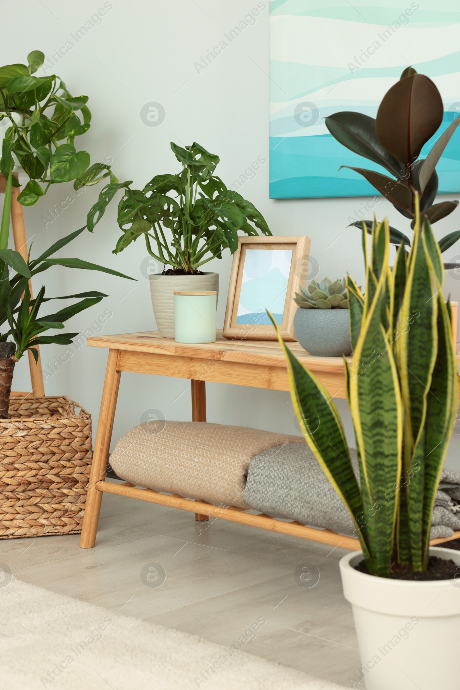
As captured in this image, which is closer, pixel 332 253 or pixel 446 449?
pixel 446 449

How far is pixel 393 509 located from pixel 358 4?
4.00 feet

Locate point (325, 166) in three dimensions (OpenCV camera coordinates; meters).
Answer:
(0.23, -0.44, 1.67)

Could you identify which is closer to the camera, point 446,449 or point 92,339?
point 446,449

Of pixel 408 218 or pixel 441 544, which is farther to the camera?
pixel 441 544

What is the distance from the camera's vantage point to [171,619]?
1234 millimetres

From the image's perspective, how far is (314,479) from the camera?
1.24m

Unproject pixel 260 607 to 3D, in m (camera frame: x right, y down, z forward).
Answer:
(0.06, 0.50, 1.30)

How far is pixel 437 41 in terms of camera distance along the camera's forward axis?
1.47m

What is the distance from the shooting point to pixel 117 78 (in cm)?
218

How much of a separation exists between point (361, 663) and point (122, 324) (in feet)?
4.75

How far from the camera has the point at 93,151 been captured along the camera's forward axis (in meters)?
2.27

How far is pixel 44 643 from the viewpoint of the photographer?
112 cm

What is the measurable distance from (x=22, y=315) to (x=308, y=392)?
1.06m

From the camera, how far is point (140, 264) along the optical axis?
2.14 metres

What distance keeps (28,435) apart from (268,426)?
2.08 feet

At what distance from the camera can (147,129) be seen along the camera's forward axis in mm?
2111

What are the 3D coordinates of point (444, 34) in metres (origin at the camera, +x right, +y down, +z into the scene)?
(0.46, -0.66, 1.46)

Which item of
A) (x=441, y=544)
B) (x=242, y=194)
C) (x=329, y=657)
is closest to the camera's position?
(x=329, y=657)

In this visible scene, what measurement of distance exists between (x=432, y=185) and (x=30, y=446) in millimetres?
1132

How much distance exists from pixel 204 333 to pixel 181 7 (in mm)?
1086

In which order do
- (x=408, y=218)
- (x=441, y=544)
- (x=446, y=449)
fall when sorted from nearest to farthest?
(x=446, y=449) → (x=408, y=218) → (x=441, y=544)

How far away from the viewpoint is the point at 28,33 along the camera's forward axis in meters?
2.43
